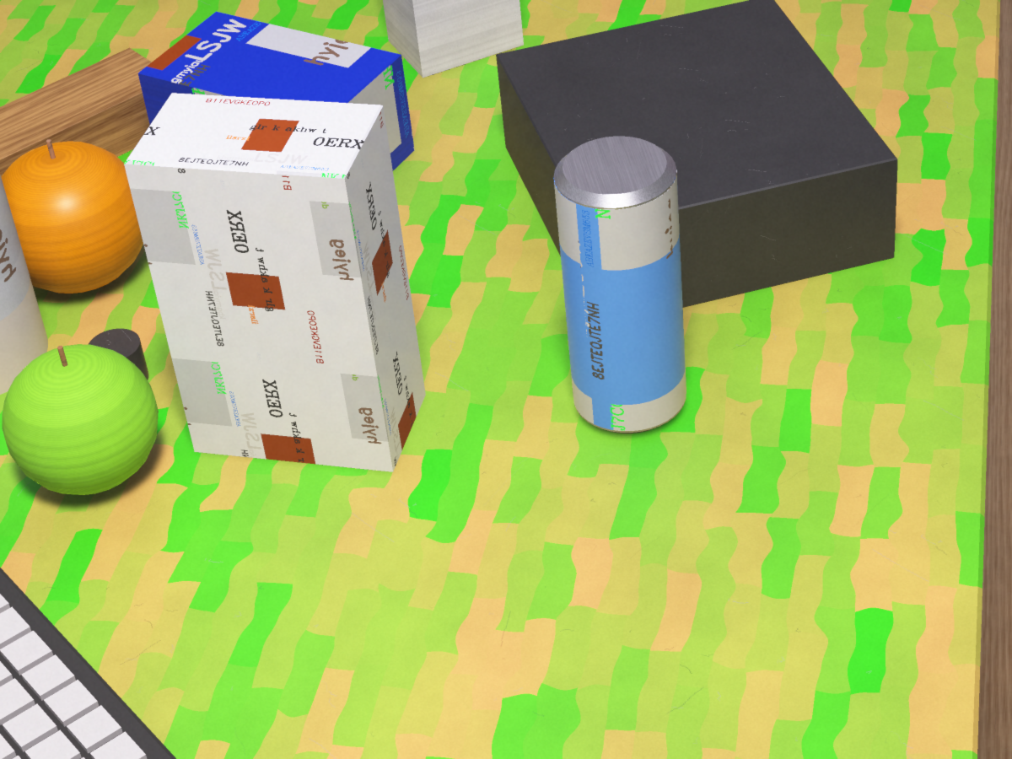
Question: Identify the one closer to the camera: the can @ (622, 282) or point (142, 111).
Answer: can @ (622, 282)

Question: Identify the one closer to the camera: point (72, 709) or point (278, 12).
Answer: point (72, 709)

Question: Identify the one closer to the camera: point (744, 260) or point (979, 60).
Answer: point (744, 260)

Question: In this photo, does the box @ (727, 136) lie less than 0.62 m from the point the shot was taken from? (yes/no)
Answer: No

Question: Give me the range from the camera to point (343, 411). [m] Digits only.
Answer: 0.939

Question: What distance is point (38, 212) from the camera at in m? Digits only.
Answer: 1.038

